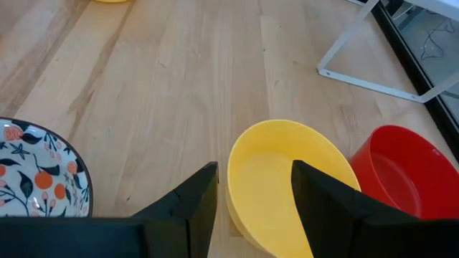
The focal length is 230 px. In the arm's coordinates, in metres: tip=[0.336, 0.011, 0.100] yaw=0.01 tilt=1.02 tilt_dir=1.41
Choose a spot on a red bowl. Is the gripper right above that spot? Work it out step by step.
Red bowl: pixel (407, 175)
Going straight down, the gripper lands at: (209, 224)
Error right in the picture: about 0.242 m
Error up in the picture: about 0.074 m
Picture right, in the arm's axes = (cos(yaw), sin(yaw)) = (cos(0.01), sin(0.01)) = (1.000, 0.010)
Picture up, in the arm's axes = (-sin(yaw), cos(yaw)) = (-0.010, 1.000)
Move = error right * picture right + error up * picture up = 0.242 * (1.000, 0.010) + 0.074 * (-0.010, 1.000) = (0.241, 0.076) m
New position = tip + move = (0.336, 0.011) + (0.241, 0.076) = (0.577, 0.087) m
Length of the move = sqrt(0.241^2 + 0.076^2) = 0.253 m
Lined up (within 0.02 m)? 0.253 >= 0.02, so no
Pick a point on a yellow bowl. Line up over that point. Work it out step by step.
Yellow bowl: pixel (277, 142)
Going straight down, the gripper lands at: (209, 224)
Error right in the picture: about 0.059 m
Error up in the picture: about 0.075 m
Picture right, in the arm's axes = (cos(yaw), sin(yaw)) = (cos(0.01), sin(0.01)) = (1.000, 0.010)
Picture up, in the arm's axes = (-sin(yaw), cos(yaw)) = (-0.010, 1.000)
Move = error right * picture right + error up * picture up = 0.059 * (1.000, 0.010) + 0.075 * (-0.010, 1.000) = (0.058, 0.076) m
New position = tip + move = (0.336, 0.011) + (0.058, 0.076) = (0.394, 0.087) m
Length of the move = sqrt(0.058^2 + 0.076^2) = 0.096 m
Lined up to begin with (within 0.02 m)? 0.096 >= 0.02, so no
